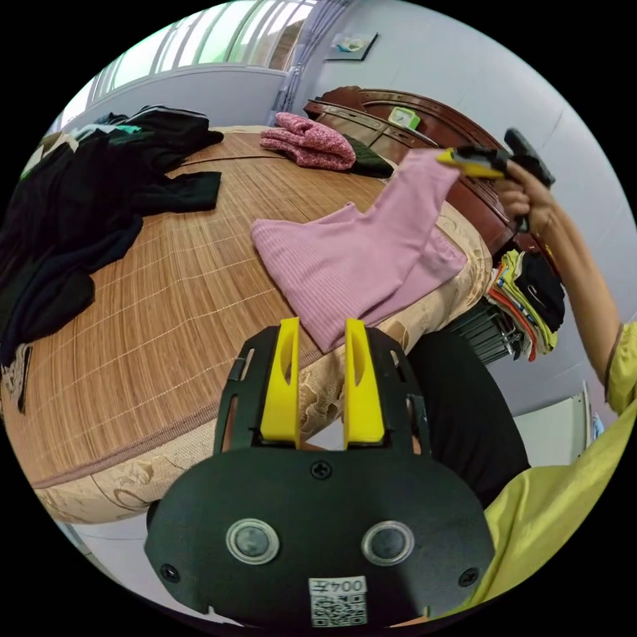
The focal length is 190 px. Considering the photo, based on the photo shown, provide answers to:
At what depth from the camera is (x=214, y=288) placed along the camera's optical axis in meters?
0.30

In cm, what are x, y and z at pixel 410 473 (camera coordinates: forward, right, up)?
(4.4, 2.9, -4.8)

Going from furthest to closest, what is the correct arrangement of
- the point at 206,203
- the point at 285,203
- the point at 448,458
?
1. the point at 285,203
2. the point at 206,203
3. the point at 448,458

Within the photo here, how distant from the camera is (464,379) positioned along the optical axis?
0.32 m

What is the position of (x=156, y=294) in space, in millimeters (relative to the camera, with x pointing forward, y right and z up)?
(264, -300, 53)

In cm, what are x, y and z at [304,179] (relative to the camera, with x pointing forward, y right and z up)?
(65.5, -6.3, 61.1)

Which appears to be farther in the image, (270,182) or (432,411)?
(270,182)

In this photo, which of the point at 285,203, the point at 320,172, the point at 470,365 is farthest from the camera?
the point at 320,172

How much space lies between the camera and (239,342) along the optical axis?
0.27 m

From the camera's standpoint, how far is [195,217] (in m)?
0.38

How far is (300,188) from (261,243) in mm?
426

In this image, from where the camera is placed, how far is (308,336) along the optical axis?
309 millimetres

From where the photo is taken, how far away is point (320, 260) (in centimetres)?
36.5

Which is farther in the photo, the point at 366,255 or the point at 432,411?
the point at 366,255

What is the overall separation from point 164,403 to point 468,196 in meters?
1.66

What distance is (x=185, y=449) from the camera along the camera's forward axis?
17.8 cm

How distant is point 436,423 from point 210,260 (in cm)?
58.5

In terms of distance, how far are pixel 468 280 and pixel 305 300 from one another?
0.83 meters

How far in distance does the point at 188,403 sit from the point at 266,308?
0.645 ft

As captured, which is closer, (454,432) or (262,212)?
(454,432)

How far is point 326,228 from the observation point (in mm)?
433

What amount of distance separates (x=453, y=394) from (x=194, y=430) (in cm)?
47.0

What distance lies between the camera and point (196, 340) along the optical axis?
25.0cm
